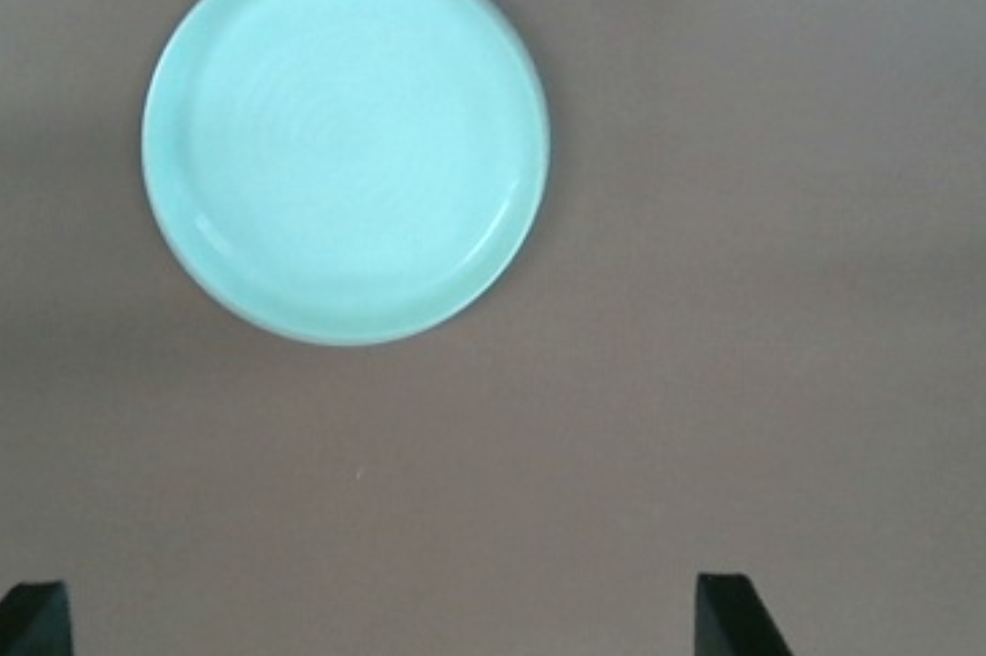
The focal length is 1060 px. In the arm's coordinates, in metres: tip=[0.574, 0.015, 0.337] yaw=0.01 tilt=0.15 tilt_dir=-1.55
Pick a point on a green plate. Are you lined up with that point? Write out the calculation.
Green plate: at (344, 142)
Spot straight below the gripper: (431, 160)
Gap right in the picture ~ -0.041 m
Gap up in the picture ~ 0.008 m
Picture right, in the arm's axes = (cos(yaw), sin(yaw)) = (cos(0.01), sin(0.01)) = (1.000, 0.010)
Picture up, in the arm's axes = (-sin(yaw), cos(yaw)) = (-0.010, 1.000)
Move = gap right * picture right + gap up * picture up = -0.041 * (1.000, 0.010) + 0.008 * (-0.010, 1.000) = (-0.041, 0.008) m
Target = tip + move = (0.574, 0.015) + (-0.041, 0.008) = (0.533, 0.023) m
Distance to move = sqrt((-0.041)**2 + 0.008**2) = 0.042 m
Lined up (within 0.02 m)? 0.042 >= 0.02, so no
